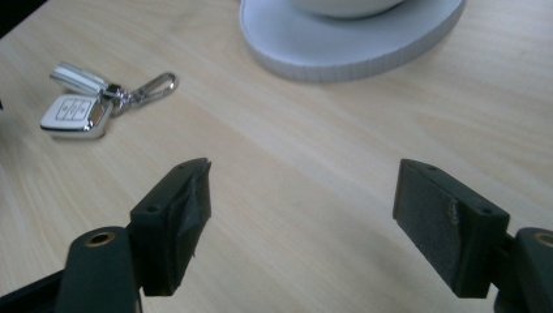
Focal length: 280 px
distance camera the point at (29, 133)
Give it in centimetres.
about 26.9 centimetres
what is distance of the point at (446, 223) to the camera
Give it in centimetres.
about 7.3 centimetres
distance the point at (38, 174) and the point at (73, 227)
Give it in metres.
about 0.077 metres
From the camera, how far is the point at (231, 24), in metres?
about 0.257 metres
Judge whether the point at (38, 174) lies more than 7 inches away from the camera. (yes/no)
yes
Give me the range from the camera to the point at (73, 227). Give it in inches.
about 7.9 inches
